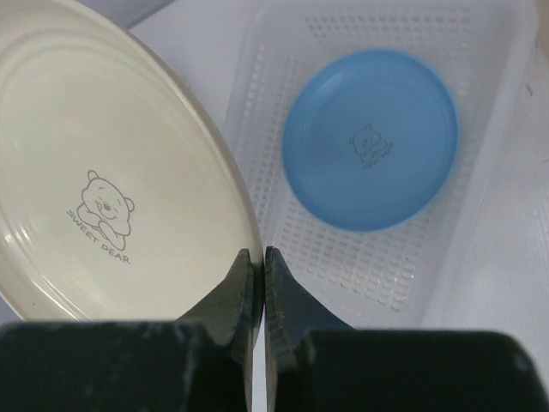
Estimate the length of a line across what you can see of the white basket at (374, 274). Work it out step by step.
True span ≈ 33.0 cm
Edge pixels: (232, 95), (487, 177)
Span in the image = sqrt((487 - 232)^2 + (177 - 95)^2) = 268 px
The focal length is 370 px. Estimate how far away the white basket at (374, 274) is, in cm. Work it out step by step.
Depth = focal length * true span / span in the image = 370 * 33.0 / 268 = 45.6 cm
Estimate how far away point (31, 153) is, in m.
0.18
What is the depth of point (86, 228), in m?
0.19
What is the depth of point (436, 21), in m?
0.39
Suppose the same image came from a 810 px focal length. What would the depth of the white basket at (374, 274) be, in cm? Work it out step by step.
Depth = focal length * true span / span in the image = 810 * 33.0 / 268 = 99.7 cm
